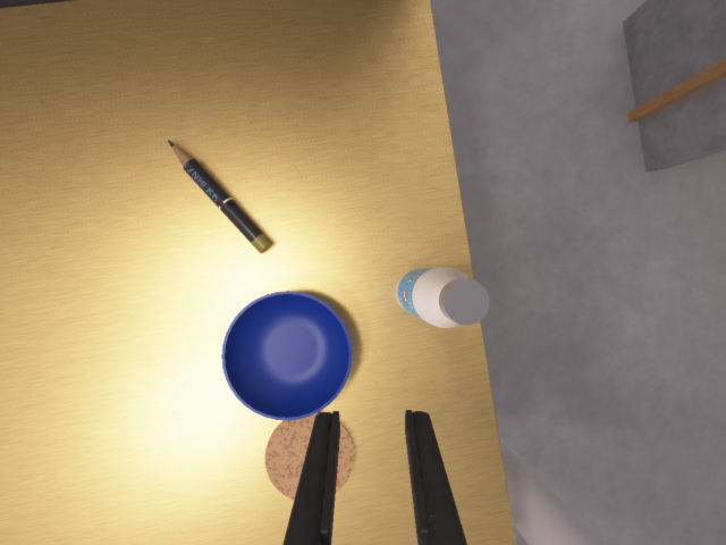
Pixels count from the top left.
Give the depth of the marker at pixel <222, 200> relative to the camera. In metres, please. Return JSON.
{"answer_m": 0.36}
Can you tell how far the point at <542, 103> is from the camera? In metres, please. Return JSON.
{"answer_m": 1.33}
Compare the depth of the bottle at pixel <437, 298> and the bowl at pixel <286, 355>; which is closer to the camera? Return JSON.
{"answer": "bottle"}
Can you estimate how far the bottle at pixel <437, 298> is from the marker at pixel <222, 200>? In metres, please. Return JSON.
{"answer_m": 0.23}
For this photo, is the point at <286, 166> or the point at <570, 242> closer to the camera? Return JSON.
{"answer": "point at <286, 166>"}
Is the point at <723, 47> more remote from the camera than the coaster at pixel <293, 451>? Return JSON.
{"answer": true}
